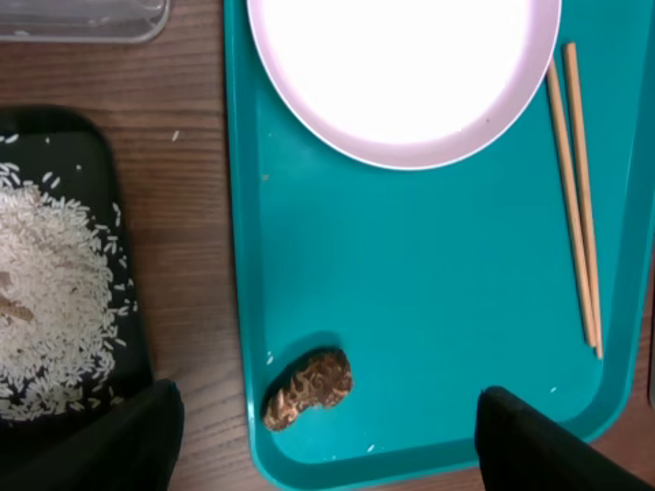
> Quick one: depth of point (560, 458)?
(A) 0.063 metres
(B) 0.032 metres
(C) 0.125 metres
(A)
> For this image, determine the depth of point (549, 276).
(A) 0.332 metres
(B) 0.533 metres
(A)
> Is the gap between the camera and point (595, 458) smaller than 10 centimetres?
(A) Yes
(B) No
(A)
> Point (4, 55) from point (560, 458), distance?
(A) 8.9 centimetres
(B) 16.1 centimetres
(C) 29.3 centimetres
(C)
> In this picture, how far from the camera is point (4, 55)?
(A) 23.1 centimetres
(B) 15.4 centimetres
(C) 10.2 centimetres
(A)
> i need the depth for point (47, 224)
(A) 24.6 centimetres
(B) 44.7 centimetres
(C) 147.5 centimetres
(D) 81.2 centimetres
(A)
